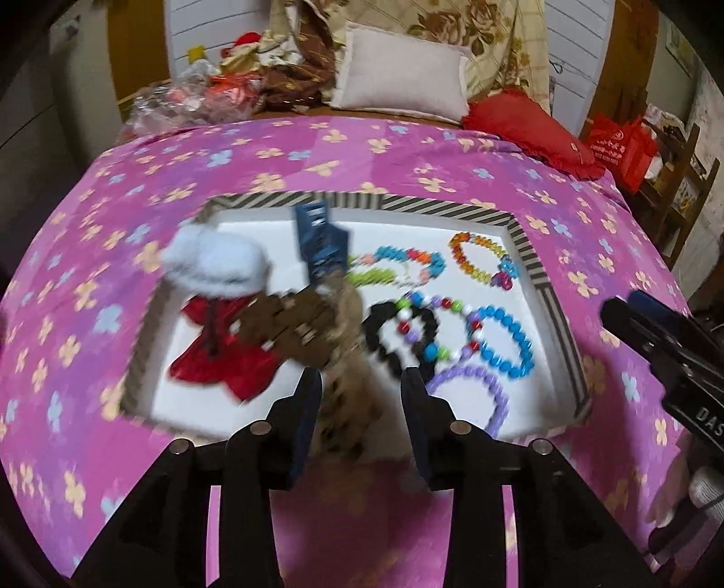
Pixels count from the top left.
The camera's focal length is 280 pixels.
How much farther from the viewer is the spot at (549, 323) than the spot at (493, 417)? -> 33 mm
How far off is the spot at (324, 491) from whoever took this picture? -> 143 mm
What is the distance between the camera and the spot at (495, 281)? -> 247 mm
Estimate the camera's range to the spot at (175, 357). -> 180 mm
